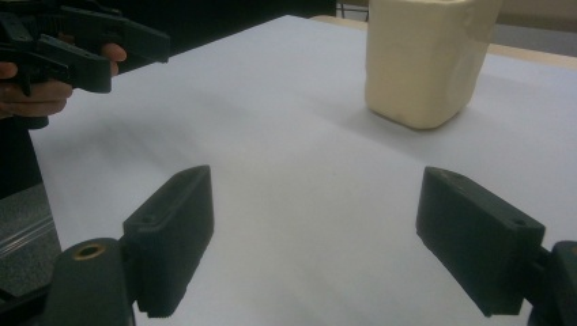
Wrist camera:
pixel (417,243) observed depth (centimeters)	18.9
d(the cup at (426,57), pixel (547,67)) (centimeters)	23.3
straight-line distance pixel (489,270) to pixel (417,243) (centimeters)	12.7
